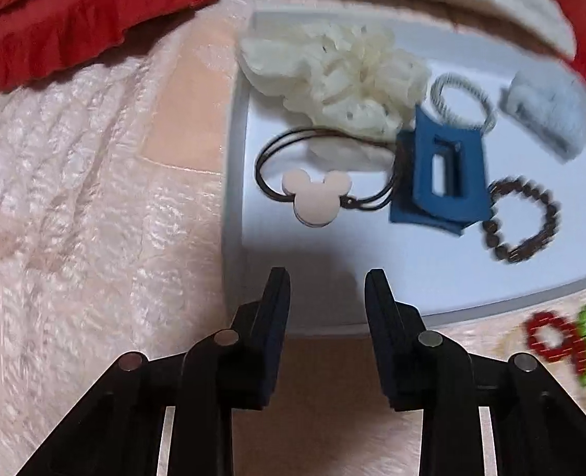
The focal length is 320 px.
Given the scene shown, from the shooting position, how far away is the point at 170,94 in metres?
0.184

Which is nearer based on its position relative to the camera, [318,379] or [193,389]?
[193,389]

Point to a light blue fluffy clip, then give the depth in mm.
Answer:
(547,112), 173 mm

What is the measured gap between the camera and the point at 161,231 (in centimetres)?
15.9

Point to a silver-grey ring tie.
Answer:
(463, 102)

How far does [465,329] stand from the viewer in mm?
150

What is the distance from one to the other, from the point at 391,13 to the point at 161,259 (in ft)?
0.953

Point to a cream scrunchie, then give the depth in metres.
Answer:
(335,71), 0.152 metres

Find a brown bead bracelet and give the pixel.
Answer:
(521, 219)

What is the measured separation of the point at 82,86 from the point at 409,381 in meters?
0.273

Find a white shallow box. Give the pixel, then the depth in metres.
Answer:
(247, 123), 0.183 metres

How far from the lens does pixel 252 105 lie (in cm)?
18.7

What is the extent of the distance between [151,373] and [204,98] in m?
0.171

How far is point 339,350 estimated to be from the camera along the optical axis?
14.5cm

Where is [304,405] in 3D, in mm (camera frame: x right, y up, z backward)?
(4, -78, -136)

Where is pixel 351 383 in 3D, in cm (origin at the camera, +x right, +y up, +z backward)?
(2.6, -7.0, -14.0)

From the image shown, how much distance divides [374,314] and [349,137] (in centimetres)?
9.0

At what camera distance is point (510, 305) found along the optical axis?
0.153m

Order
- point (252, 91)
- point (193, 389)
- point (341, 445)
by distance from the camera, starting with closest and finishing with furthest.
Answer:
point (193, 389), point (341, 445), point (252, 91)

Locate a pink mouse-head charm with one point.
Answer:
(312, 193)

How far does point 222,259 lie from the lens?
156mm

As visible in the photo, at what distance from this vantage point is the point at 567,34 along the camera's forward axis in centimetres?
20.8
